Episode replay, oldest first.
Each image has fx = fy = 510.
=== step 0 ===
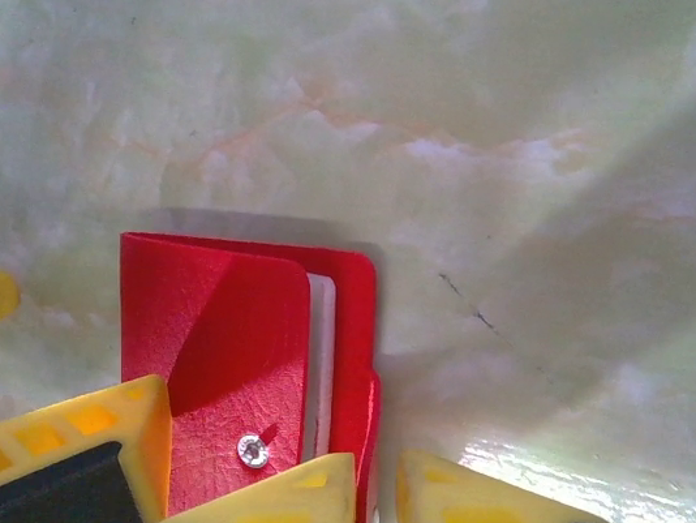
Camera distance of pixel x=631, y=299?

approximately 10.6 centimeters

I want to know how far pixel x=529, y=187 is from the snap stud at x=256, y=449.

approximately 9.7 centimeters

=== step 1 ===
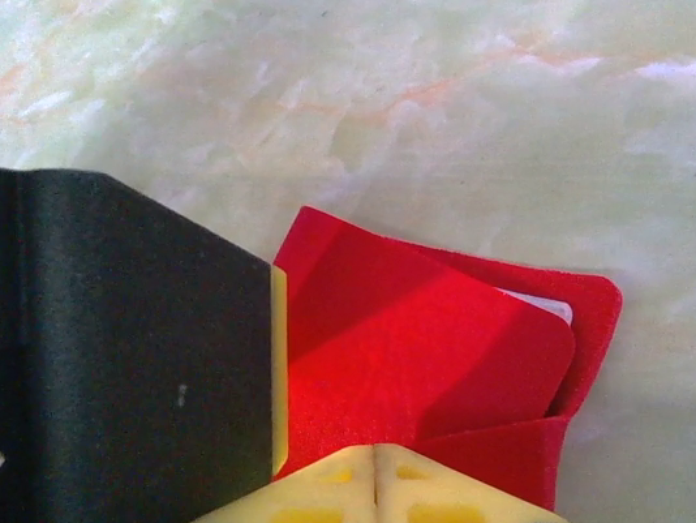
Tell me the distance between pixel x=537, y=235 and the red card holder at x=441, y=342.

approximately 3.5 centimeters

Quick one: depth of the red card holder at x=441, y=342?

approximately 11.1 centimeters

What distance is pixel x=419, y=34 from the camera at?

approximately 15.7 centimeters

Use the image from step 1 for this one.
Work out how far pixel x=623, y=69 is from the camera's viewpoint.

approximately 12.6 centimeters

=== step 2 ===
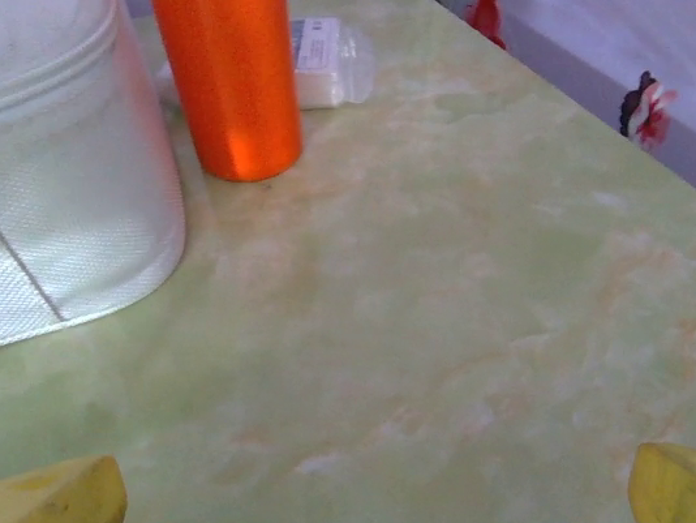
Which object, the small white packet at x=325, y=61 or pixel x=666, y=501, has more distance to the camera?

the small white packet at x=325, y=61

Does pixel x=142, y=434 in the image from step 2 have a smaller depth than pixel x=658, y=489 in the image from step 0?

nope

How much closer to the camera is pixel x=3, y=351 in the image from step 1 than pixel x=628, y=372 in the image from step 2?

11.6 centimeters

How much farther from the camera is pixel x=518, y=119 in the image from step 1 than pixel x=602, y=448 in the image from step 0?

2.3 centimeters

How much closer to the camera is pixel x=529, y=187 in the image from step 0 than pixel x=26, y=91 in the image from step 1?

12.1 centimeters

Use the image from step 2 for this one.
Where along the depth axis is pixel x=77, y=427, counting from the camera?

approximately 16.2 centimeters

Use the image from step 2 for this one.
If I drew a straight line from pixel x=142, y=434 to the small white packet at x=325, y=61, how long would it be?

approximately 21.0 centimeters

